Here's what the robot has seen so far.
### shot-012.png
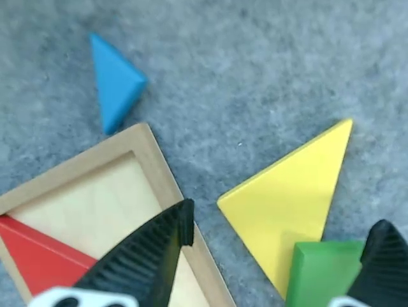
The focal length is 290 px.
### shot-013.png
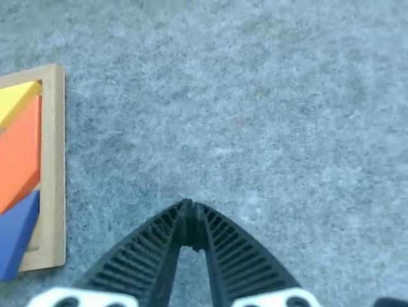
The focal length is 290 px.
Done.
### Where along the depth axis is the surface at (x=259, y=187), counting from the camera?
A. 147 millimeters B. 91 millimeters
A. 147 millimeters

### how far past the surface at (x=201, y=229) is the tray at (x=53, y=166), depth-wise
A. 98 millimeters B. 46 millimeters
B. 46 millimeters

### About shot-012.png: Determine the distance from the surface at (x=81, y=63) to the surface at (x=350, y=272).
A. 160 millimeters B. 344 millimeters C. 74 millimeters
A. 160 millimeters

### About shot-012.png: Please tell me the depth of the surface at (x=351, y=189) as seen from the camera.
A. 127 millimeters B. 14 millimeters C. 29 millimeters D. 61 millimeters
A. 127 millimeters

